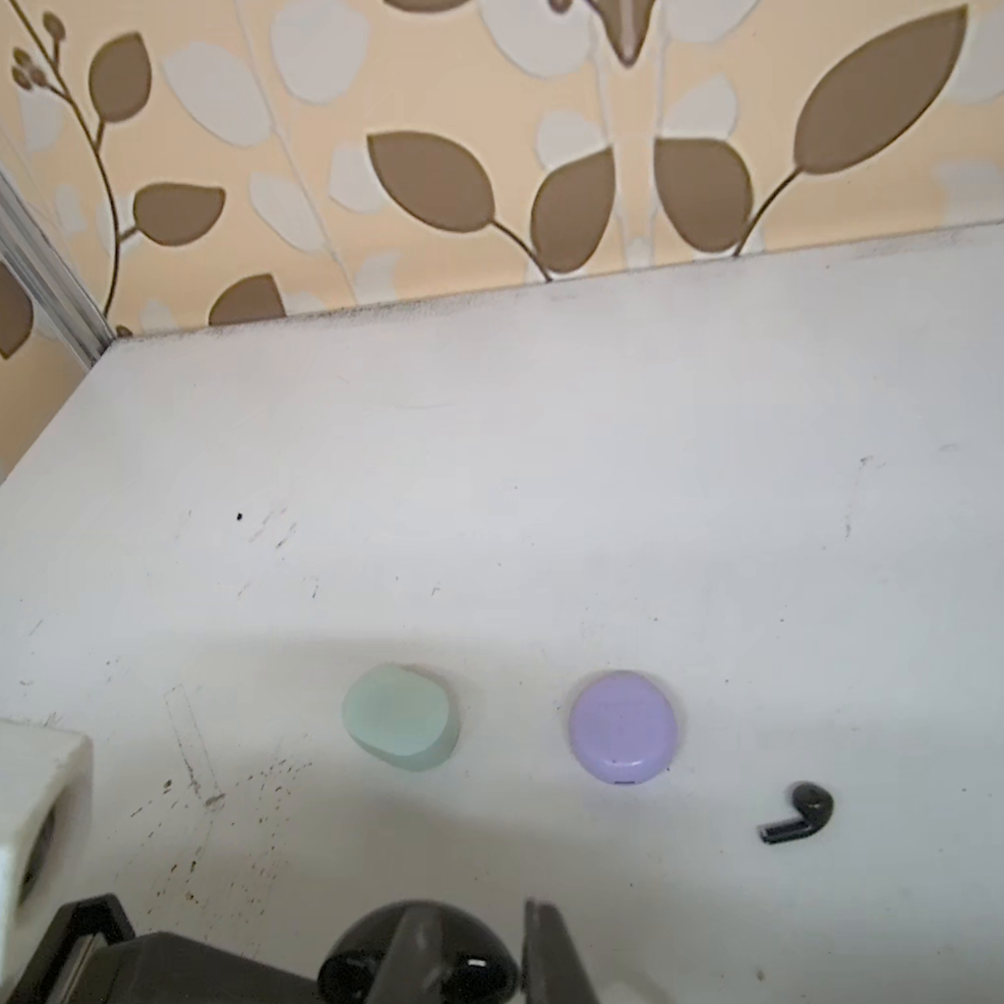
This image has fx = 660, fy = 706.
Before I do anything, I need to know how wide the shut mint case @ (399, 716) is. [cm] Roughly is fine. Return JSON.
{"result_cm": 6}
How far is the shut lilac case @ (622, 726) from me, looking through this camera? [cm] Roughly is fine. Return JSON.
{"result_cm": 30}
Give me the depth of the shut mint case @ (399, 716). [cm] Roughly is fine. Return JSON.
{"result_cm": 33}
